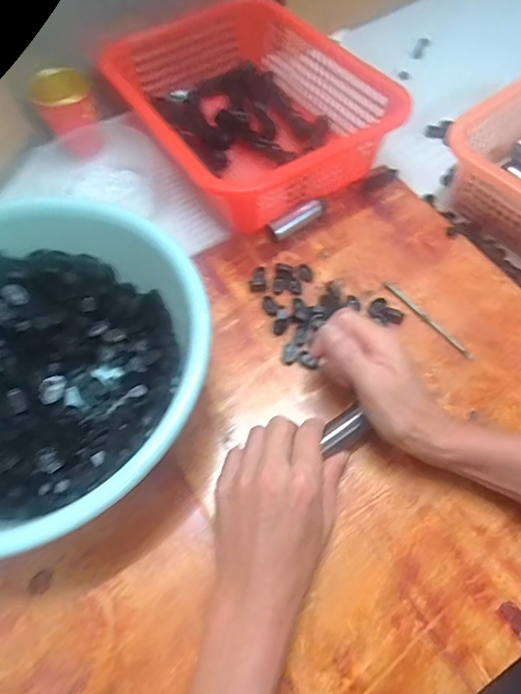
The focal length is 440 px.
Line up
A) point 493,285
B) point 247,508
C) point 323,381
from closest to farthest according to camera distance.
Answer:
point 247,508
point 323,381
point 493,285

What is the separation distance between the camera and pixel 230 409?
407mm

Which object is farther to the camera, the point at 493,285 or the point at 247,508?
the point at 493,285

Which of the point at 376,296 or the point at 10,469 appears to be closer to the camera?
the point at 10,469

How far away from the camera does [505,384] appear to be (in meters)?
0.412

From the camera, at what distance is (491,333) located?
43.7 centimetres

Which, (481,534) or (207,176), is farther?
(207,176)

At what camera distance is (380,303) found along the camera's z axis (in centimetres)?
45.5

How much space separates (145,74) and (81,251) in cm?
32.6

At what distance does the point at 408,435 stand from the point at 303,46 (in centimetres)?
50.7

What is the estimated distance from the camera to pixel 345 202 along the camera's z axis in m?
0.529

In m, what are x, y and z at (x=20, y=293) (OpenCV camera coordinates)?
(-0.228, -0.051, 0.412)

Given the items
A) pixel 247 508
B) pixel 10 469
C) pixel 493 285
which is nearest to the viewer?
pixel 247 508

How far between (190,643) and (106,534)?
106 millimetres

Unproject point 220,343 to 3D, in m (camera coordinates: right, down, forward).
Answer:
(-0.041, -0.004, 0.442)

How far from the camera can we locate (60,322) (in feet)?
1.352

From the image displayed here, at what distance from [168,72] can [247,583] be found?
2.142 feet

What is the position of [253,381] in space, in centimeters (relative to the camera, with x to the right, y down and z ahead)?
(-0.7, 3.4, 42.0)

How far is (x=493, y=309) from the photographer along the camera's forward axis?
45.1cm

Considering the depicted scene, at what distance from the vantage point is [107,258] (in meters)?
0.431

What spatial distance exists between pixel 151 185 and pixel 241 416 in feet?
1.074

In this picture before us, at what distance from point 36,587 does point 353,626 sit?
0.248m

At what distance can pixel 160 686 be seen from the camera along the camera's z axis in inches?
11.96
